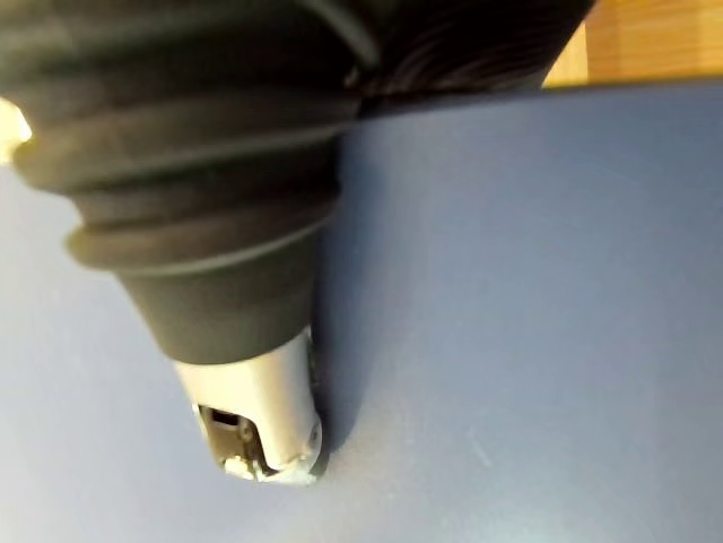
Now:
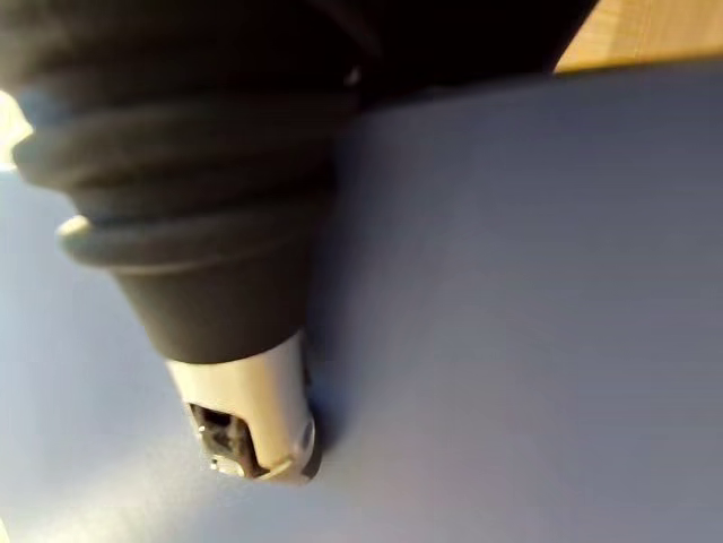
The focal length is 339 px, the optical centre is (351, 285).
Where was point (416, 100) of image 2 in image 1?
moved
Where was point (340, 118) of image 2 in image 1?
on the gripper
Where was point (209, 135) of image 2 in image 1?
on the gripper
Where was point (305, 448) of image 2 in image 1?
on the gripper
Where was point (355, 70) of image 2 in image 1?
on the gripper
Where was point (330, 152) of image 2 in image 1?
on the gripper
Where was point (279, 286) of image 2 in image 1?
on the gripper
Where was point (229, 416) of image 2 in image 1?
on the gripper
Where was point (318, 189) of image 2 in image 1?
on the gripper
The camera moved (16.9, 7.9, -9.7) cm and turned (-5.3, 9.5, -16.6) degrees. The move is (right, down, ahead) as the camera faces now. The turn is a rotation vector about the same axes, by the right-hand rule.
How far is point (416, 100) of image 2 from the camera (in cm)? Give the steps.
In image 1: it moved, so can't triangulate
Estimated depth ~ 7.6 cm
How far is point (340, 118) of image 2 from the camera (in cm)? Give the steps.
In image 1: it moves with the camera, so can't triangulate
Estimated depth ~ 6.4 cm
